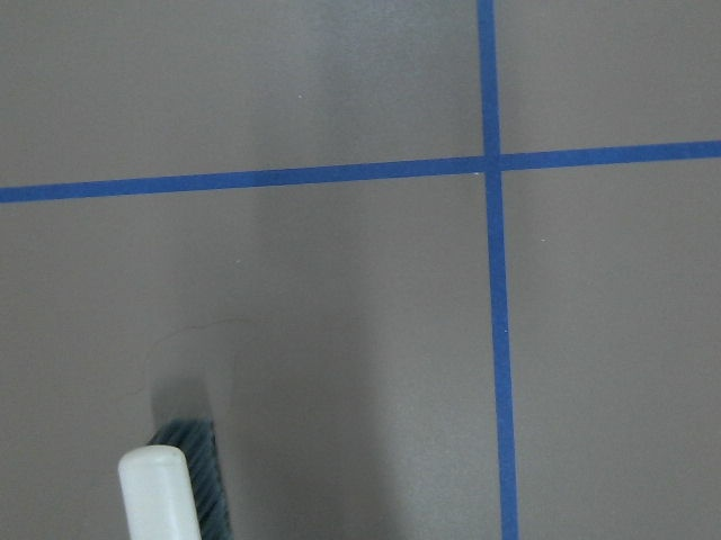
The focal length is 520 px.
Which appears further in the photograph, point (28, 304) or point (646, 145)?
point (28, 304)

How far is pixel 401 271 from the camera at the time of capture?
1.060ft

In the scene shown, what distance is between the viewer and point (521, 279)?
0.317 m

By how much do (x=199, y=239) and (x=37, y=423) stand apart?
16.6 centimetres

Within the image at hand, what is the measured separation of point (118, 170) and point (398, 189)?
0.180 meters

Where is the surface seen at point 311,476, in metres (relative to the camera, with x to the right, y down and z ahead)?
(-0.032, 0.133, 0.332)

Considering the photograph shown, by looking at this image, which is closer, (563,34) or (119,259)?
(563,34)

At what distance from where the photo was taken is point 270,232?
0.329 m

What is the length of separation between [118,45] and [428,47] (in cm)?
19.6

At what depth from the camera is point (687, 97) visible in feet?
1.005

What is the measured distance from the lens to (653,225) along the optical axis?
31.0 cm

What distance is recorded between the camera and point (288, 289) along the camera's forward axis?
32.9 centimetres

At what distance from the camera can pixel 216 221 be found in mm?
331

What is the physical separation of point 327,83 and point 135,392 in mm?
233

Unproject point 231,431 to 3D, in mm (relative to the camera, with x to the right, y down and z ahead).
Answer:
(-84, 105, 335)

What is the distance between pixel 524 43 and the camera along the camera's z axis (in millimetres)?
313

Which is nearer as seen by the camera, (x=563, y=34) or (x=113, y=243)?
(x=563, y=34)

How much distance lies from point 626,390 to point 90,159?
1.199 ft

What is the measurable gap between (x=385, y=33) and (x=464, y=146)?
85 millimetres

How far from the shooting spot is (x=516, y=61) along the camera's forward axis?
31.3cm

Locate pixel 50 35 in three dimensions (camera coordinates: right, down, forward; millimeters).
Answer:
(-201, -151, 335)
